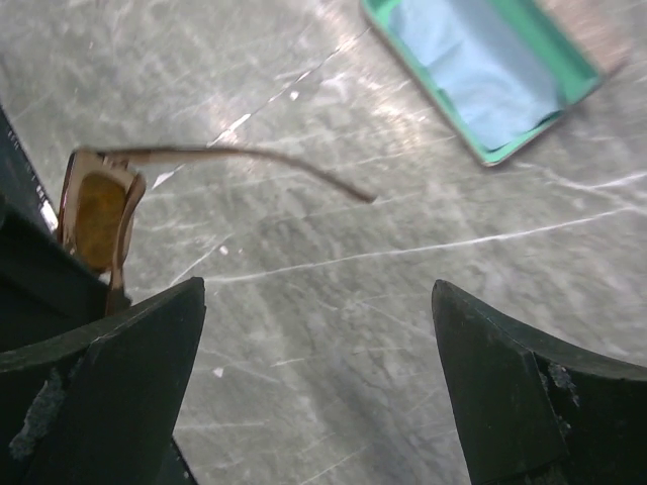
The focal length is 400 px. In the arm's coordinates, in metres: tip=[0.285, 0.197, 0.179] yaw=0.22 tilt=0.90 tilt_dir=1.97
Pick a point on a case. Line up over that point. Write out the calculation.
Case: pixel (485, 71)
Going straight down, the gripper lands at: (374, 264)
Gap right in the picture ≈ 0.083 m
Gap up in the picture ≈ 0.140 m
Picture right, in the arm's axes = (cos(yaw), sin(yaw)) = (cos(0.22), sin(0.22)) = (0.976, 0.218)
Picture up, in the arm's axes = (-sin(yaw), cos(yaw)) = (-0.218, 0.976)
Move = gap right * picture right + gap up * picture up = 0.083 * (0.976, 0.218) + 0.140 * (-0.218, 0.976) = (0.050, 0.155) m
New position = tip + move = (0.285, 0.197) + (0.050, 0.155) = (0.335, 0.352) m
Length of the move = sqrt(0.050^2 + 0.155^2) = 0.163 m
Already lined up (within 0.02 m)? 0.163 >= 0.02, so no
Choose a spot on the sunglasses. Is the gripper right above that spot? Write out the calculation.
Sunglasses: pixel (98, 216)
Going straight down, the gripper lands at: (374, 264)
Gap right in the picture ≈ -0.130 m
Gap up in the picture ≈ 0.031 m
Picture right, in the arm's axes = (cos(yaw), sin(yaw)) = (cos(0.22), sin(0.22)) = (0.976, 0.218)
Picture up, in the arm's axes = (-sin(yaw), cos(yaw)) = (-0.218, 0.976)
Move = gap right * picture right + gap up * picture up = -0.130 * (0.976, 0.218) + 0.031 * (-0.218, 0.976) = (-0.134, 0.002) m
New position = tip + move = (0.285, 0.197) + (-0.134, 0.002) = (0.151, 0.199) m
Length of the move = sqrt((-0.134)^2 + 0.002^2) = 0.134 m
Lined up (within 0.02 m)? 0.134 >= 0.02, so no
